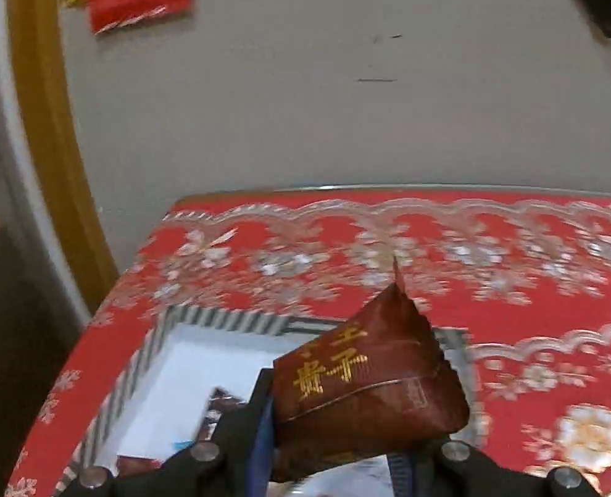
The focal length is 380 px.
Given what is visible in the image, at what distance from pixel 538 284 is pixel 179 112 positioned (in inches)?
20.09

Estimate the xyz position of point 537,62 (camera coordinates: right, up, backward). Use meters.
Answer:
(0.342, 0.291, -0.445)

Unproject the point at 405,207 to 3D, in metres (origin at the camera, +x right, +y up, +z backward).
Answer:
(0.130, 0.056, -0.485)

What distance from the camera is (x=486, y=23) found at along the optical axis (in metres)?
0.42

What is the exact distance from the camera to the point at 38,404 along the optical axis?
0.43 metres

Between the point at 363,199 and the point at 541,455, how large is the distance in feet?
1.27

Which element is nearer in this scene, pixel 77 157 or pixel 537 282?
pixel 537 282

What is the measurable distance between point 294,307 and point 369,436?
0.806ft

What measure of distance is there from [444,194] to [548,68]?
0.28 metres

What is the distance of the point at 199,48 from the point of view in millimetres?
460

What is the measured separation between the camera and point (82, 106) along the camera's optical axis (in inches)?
19.41

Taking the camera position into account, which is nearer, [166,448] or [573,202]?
[166,448]

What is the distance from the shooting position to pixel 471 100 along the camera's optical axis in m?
0.48

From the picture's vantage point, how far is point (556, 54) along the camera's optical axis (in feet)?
1.42

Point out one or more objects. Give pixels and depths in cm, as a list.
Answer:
- dark red snack packet (371, 388): 8.4 cm
- white tray (186, 369): 26.7 cm

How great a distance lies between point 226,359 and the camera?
27.3 centimetres

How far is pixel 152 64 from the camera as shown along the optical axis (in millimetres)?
469

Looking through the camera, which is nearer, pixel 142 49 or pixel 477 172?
pixel 142 49
